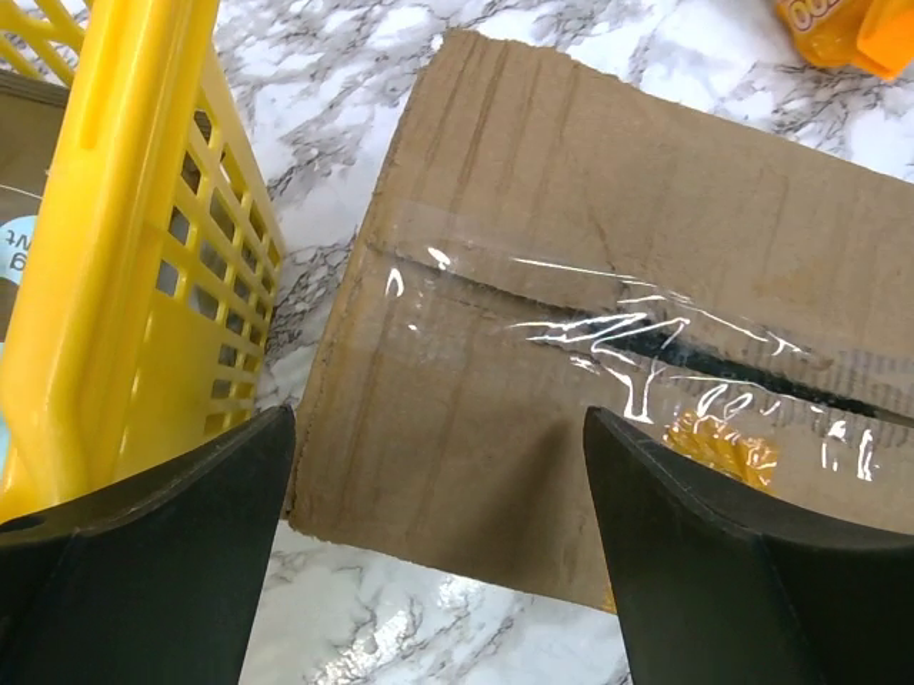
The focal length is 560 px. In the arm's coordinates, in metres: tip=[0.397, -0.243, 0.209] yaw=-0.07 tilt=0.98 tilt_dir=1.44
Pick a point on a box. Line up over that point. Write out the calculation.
Box: at (579, 241)
Where the gripper would land: (435, 418)
Gap right in the image ≈ 0.042 m
Gap up in the image ≈ 0.052 m
Image right, in the arm's axes = (cos(yaw), sin(yaw)) = (cos(-0.07), sin(-0.07)) = (0.998, -0.070)
Image up, in the arm's axes = (-sin(yaw), cos(yaw)) = (0.070, 0.998)
Move = gap right × image right + gap up × image up = 0.042 × (0.998, -0.070) + 0.052 × (0.070, 0.998) = (0.046, 0.049) m
Target = tip + move = (0.397, -0.243) + (0.046, 0.049) = (0.443, -0.194) m
Length of the move = √(0.046² + 0.049²) = 0.067 m
Lined up before the move (within 0.02 m)? 0.067 ≥ 0.02, so no
